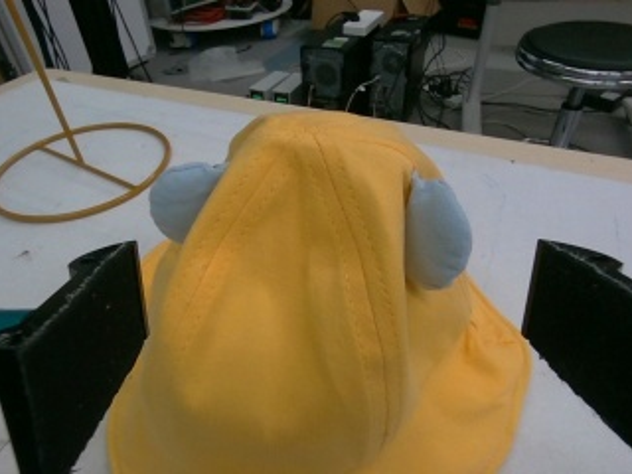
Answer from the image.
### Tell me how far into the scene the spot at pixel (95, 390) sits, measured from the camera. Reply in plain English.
The camera's distance to the spot at pixel (95, 390) comes out to 7.4 cm.

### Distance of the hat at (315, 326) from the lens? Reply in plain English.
The hat at (315, 326) sits 14.0 cm from the camera.

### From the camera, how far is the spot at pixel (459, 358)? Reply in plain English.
Relative to the camera, the spot at pixel (459, 358) sits at a depth of 19.9 cm.

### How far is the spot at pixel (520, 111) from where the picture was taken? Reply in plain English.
In this image, the depth of the spot at pixel (520, 111) is roughly 183.7 cm.

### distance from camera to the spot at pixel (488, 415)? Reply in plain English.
The spot at pixel (488, 415) is at a depth of 18.7 cm.

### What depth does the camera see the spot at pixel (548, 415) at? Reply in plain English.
Looking through the camera, the spot at pixel (548, 415) is about 19.5 cm away.

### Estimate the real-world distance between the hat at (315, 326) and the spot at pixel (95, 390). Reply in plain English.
A straight line from the hat at (315, 326) to the spot at pixel (95, 390) would be 7.7 cm long.

